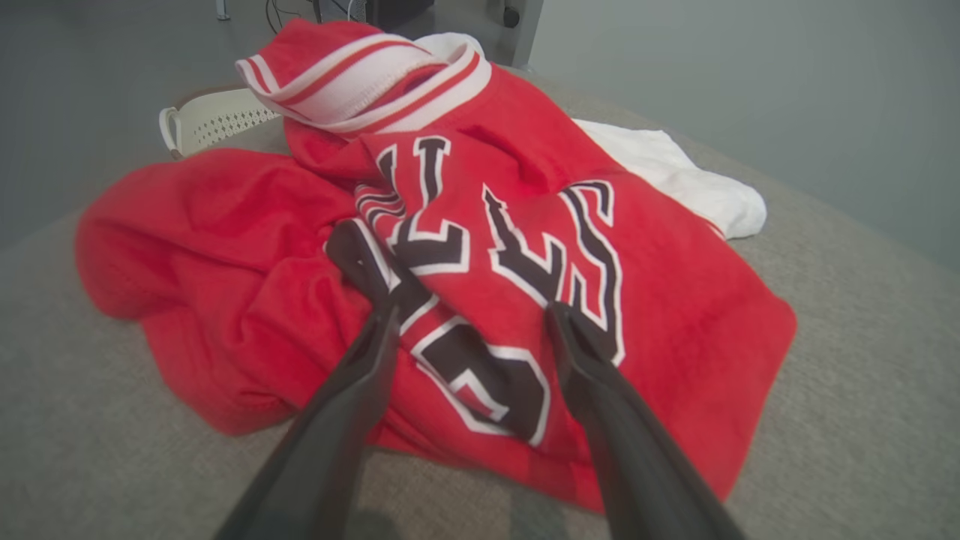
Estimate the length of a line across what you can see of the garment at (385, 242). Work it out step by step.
True size ≈ 24.5 cm
Edge pixels: (113, 185), (795, 329)
Size in the image = √((795 - 113)² + (329 - 185)²) = 697 px
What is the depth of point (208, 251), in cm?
11.8
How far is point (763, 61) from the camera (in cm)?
43.6
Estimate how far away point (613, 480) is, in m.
0.07
